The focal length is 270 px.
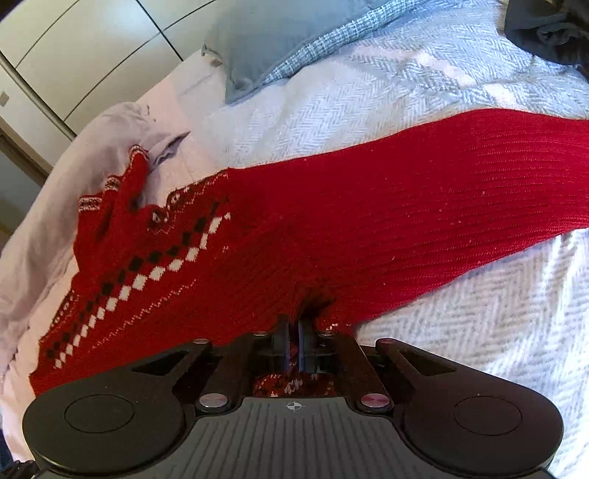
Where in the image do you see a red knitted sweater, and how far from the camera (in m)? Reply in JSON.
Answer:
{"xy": [368, 221], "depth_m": 0.142}

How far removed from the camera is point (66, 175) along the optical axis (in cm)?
32.7

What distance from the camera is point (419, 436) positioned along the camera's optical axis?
41 mm

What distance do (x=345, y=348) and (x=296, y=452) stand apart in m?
0.046

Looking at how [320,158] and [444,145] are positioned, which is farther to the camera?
[320,158]

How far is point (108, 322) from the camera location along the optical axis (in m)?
0.210

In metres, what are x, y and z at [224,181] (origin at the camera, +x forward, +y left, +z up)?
(0.213, 0.054, 0.057)

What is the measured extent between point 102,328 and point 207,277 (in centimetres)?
14.1

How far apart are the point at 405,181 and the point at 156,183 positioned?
0.266 metres

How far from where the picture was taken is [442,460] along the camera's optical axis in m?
0.033

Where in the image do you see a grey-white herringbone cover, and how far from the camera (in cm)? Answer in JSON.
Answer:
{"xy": [368, 91], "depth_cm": 20.9}

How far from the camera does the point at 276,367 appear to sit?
89 mm

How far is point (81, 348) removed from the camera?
21.2 centimetres

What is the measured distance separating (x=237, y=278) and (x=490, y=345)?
143 mm

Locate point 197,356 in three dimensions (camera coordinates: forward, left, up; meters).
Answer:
(0.076, 0.028, -0.031)

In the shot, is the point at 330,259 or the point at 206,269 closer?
the point at 330,259

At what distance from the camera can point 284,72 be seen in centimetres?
30.0

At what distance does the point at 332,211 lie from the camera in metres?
0.158

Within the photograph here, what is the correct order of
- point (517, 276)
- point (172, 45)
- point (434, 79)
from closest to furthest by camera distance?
point (517, 276) → point (434, 79) → point (172, 45)
